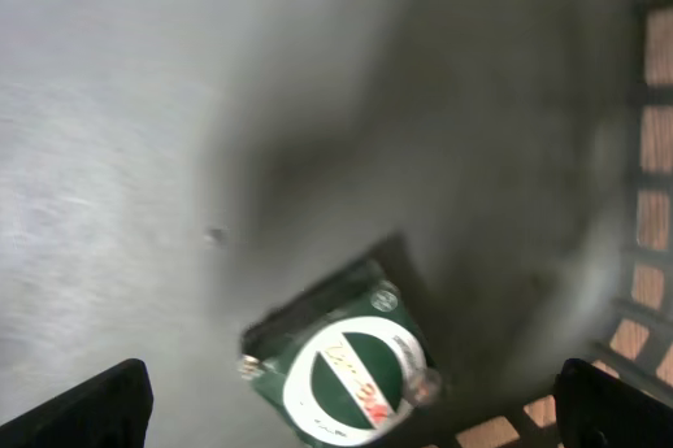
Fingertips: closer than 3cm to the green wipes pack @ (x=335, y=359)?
no
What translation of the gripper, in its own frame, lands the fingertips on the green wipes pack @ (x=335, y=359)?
left 0.4cm / down 3.8cm / forward 4.9cm
